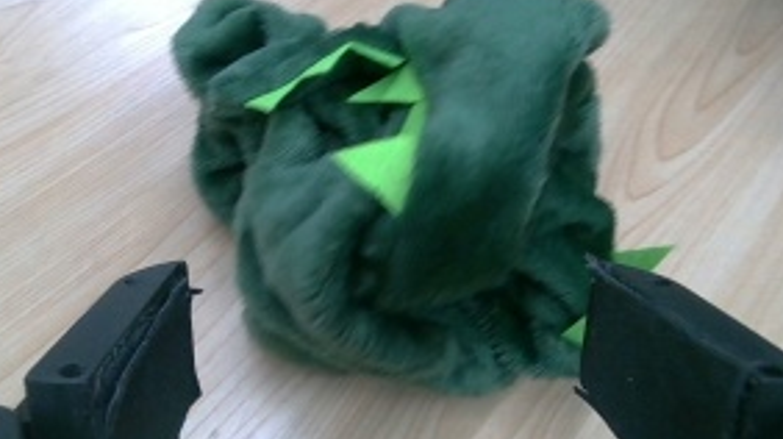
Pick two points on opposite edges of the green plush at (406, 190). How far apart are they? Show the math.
Actual span: about 13.1 cm
Edges: (205, 196), (594, 185)
Apparent span = sqrt((594 - 205)^2 + (196 - 185)^2) = 389 px
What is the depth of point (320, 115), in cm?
16.8
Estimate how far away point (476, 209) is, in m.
0.14
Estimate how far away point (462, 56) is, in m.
0.15
